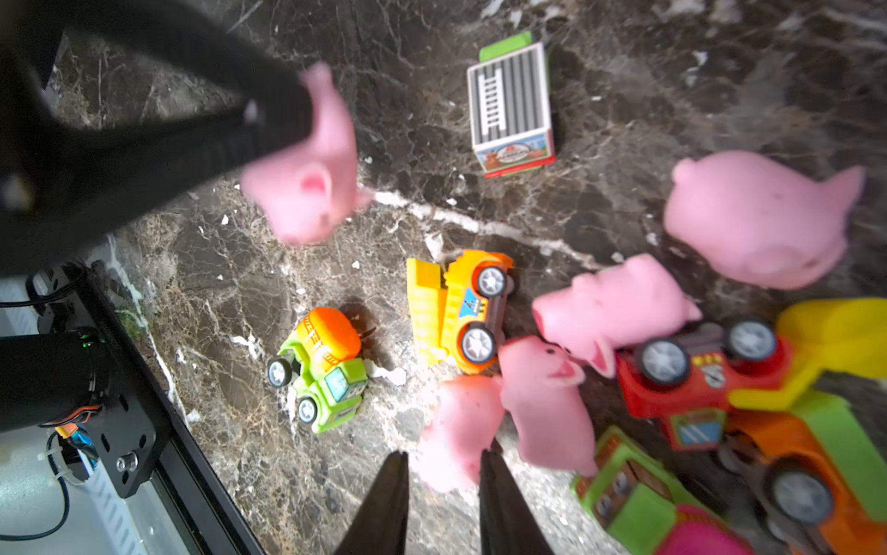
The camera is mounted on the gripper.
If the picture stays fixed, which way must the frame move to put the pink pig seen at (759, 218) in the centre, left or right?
right

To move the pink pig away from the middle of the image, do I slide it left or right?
right

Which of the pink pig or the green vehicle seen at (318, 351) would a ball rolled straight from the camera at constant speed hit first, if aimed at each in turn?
the pink pig

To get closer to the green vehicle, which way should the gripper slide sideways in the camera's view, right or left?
left

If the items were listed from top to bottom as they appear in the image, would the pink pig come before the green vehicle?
yes

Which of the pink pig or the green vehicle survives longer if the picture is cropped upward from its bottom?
the pink pig

